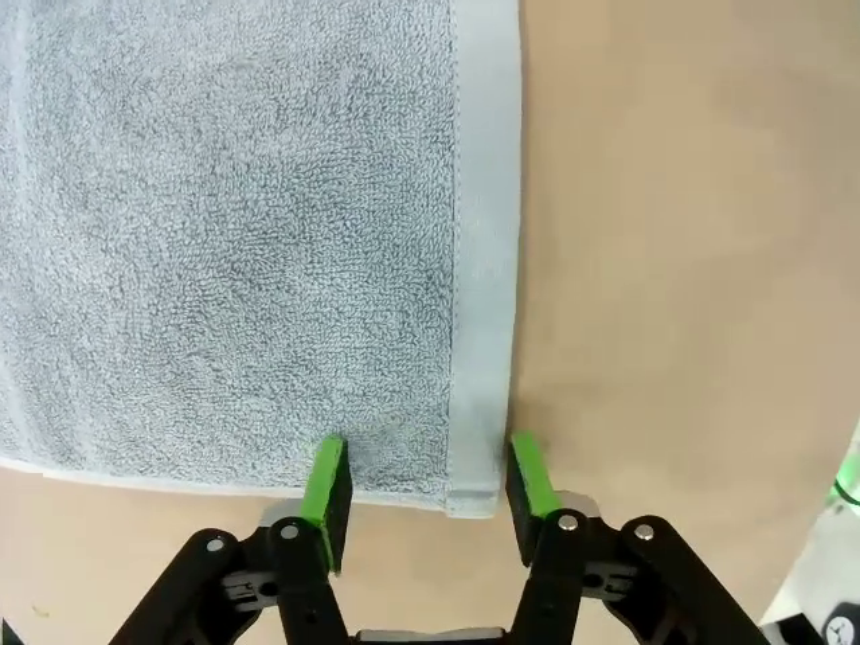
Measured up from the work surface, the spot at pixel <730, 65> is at 0.0 cm.
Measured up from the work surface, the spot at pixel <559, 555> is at 6.5 cm.
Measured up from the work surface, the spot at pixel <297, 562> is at 6.8 cm.
